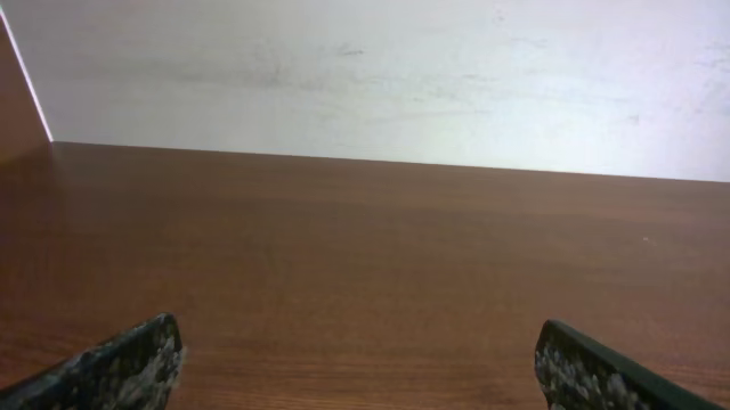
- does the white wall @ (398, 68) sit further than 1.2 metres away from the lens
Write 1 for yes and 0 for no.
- 0
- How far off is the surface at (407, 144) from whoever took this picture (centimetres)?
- Roughly 61.7 centimetres.
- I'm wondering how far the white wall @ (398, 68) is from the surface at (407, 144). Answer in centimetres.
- Roughly 12.1 centimetres.
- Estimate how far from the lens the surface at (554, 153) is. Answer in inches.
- Roughly 24.1 inches.
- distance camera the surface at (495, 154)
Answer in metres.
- Roughly 0.618 metres.
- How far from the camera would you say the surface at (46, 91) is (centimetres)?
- Roughly 60.2 centimetres.
